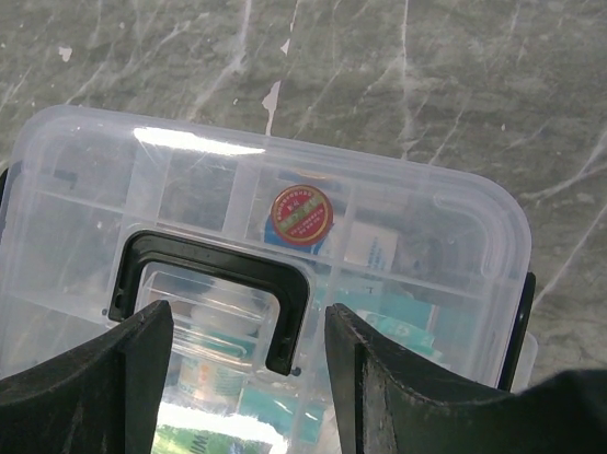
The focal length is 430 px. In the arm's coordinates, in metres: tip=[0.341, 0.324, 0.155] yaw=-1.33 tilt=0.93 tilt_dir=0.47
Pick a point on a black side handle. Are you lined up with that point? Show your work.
Black side handle: pixel (262, 274)
Going straight down, the gripper lands at: (265, 305)
Offset right in the picture ~ 0.000 m
Offset up in the picture ~ 0.012 m
Picture right, in the arm's axes = (cos(yaw), sin(yaw)) = (cos(-1.33), sin(-1.33)) = (0.238, -0.971)
Picture up, in the arm's axes = (-sin(yaw), cos(yaw)) = (0.971, 0.238)
Move = offset right * picture right + offset up * picture up = 0.000 * (0.238, -0.971) + 0.012 * (0.971, 0.238) = (0.012, 0.003) m
New position = tip + move = (0.341, 0.324) + (0.012, 0.003) = (0.353, 0.327) m
Length of the move = sqrt(0.012**2 + 0.003**2) = 0.012 m
Lined up (within 0.02 m)? 0.012 < 0.02, so yes
